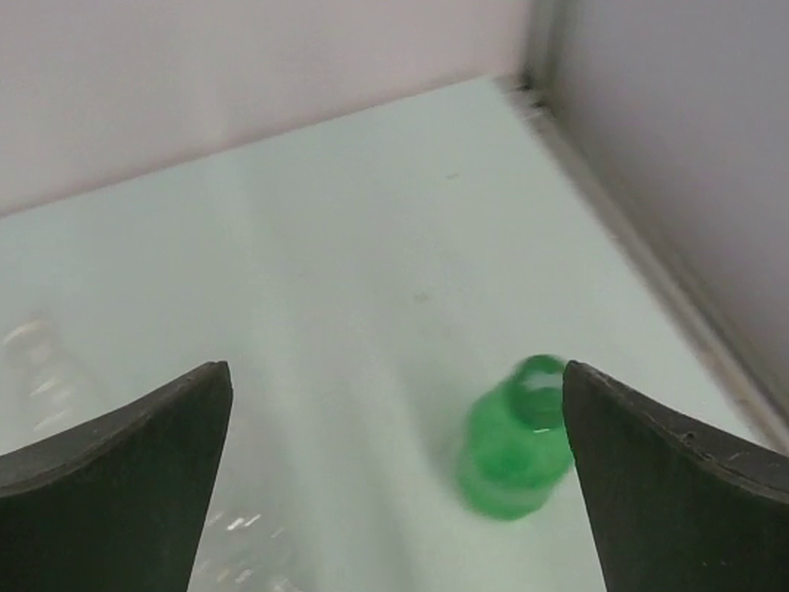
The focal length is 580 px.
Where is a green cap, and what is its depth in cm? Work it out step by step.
Pixel: (534, 385)
Edge pixels: (534, 428), (536, 356)
Apparent size = √((536 − 534)² + (428 − 356)²) = 72 px
Physical size ≈ 3.2 cm
Depth = focal length × physical size / apparent size = 580 × 3.2 / 72 = 25.8 cm
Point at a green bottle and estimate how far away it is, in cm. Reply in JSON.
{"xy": [514, 456], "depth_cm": 28.9}
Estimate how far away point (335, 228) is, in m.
0.509
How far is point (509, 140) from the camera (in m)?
0.556
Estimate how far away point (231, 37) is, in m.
0.488
